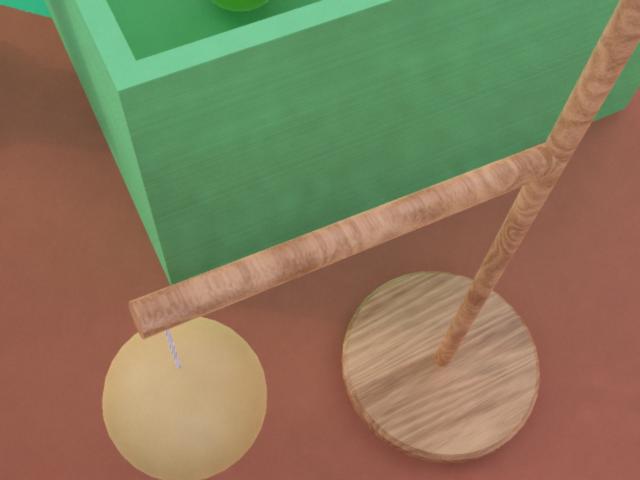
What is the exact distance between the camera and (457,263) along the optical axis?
22.22 inches

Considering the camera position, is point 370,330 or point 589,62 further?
point 370,330

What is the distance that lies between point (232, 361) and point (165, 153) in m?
0.148

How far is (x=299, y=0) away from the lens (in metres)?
0.678

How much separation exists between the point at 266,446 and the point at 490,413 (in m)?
0.146

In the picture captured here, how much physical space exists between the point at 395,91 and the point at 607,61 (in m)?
0.214

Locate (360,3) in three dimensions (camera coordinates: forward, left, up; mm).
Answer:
(382, -20, 118)

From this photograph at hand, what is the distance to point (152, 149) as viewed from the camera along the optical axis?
1.297ft

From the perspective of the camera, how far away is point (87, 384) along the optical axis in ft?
1.664

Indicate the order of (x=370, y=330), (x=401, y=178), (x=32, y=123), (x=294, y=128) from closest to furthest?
(x=294, y=128)
(x=370, y=330)
(x=401, y=178)
(x=32, y=123)

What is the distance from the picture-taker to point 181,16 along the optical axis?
66.2cm

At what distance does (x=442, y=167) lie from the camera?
1.882 feet

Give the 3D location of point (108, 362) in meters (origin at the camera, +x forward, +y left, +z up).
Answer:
(0.515, 0.142, -0.082)

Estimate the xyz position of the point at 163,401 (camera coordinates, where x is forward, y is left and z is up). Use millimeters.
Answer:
(284, 58, -60)

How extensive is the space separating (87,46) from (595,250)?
386 millimetres

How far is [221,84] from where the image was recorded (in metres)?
0.378

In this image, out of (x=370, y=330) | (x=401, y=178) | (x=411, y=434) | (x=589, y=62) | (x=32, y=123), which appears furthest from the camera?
(x=32, y=123)

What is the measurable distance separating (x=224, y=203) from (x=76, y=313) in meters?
0.144

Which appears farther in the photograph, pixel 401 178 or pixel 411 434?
pixel 401 178

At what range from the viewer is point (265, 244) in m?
0.544

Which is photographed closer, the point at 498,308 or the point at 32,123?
the point at 498,308

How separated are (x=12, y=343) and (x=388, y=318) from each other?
25.5 centimetres

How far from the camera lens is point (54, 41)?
646 mm
